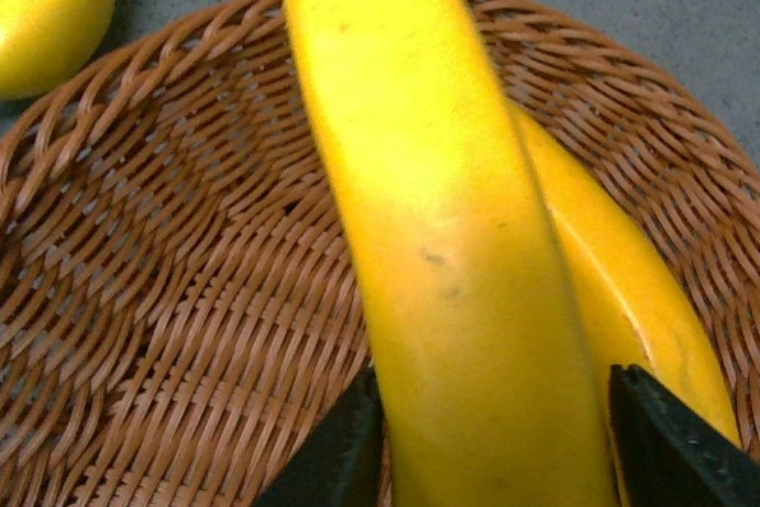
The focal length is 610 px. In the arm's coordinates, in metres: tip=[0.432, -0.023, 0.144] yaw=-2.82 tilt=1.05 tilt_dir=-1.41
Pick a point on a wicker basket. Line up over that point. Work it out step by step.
Wicker basket: pixel (150, 311)
Going straight down, the gripper lands at: (474, 379)
Gap right in the picture ≈ -0.071 m
Gap up in the picture ≈ 0.044 m
Picture right, in the arm's axes = (cos(yaw), sin(yaw)) = (cos(-2.82), sin(-2.82)) = (-0.949, -0.316)
Picture up, in the arm's axes = (-sin(yaw), cos(yaw)) = (0.316, -0.949)
Move = gap right * picture right + gap up * picture up = -0.071 * (-0.949, -0.316) + 0.044 * (0.316, -0.949) = (0.081, -0.019) m
Target = tip + move = (0.432, -0.023) + (0.081, -0.019) = (0.513, -0.042) m
Distance to move = sqrt(0.081^2 + (-0.019)^2) = 0.083 m
Already lined up (within 0.02 m)? 0.083 >= 0.02, so no
